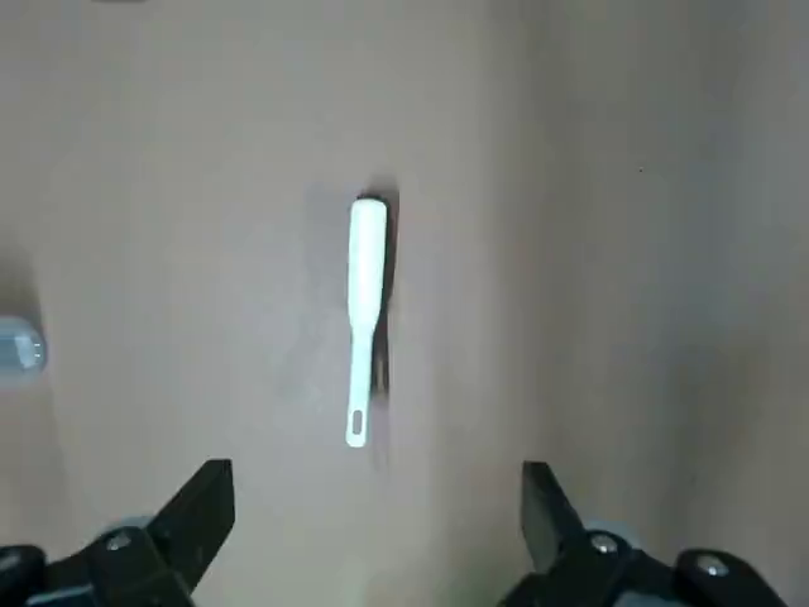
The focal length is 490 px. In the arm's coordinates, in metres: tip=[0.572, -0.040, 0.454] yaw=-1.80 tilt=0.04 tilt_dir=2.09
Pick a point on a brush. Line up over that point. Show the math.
Brush: pixel (365, 305)
Spot straight below the gripper: (418, 294)
Error right in the picture ≈ -0.059 m
Error up in the picture ≈ -0.008 m
Picture right, in the arm's axes = (cos(yaw), sin(yaw)) = (cos(-1.80), sin(-1.80)) = (-0.227, -0.974)
Picture up, in the arm's axes = (-sin(yaw), cos(yaw)) = (0.974, -0.227)
Move = error right * picture right + error up * picture up = -0.059 * (-0.227, -0.974) + (-0.008) * (0.974, -0.227) = (0.006, 0.059) m
Goal = tip + move = (0.572, -0.040) + (0.006, 0.059) = (0.578, 0.019) m
Length of the move = sqrt(0.006^2 + 0.059^2) = 0.059 m
Lined up already (within 0.02 m)? 0.059 >= 0.02, so no
